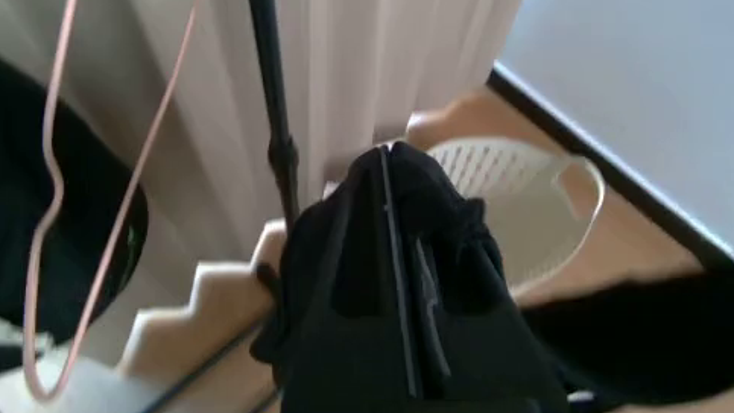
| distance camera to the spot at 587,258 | 1.46 m. |
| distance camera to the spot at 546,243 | 1.26 m. |
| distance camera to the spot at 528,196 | 1.31 m. |
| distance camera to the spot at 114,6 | 0.55 m. |
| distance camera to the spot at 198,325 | 1.30 m. |
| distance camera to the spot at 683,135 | 1.31 m. |
